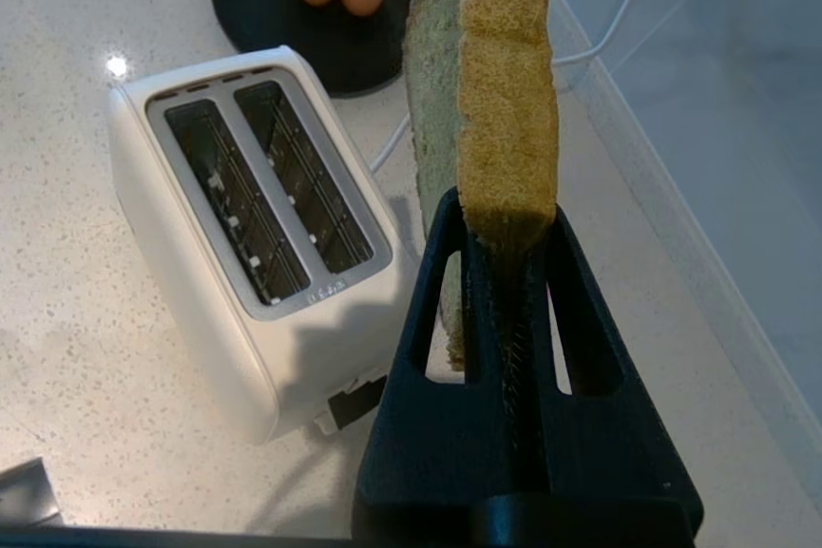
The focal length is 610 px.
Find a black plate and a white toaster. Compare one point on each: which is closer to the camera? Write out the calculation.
Black plate: pixel (348, 44), depth ≈ 60.5 cm
White toaster: pixel (264, 226), depth ≈ 34.9 cm
Depths: 34.9 < 60.5
Answer: white toaster
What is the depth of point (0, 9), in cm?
49.6
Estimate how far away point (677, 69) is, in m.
0.605
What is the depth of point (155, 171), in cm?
33.2
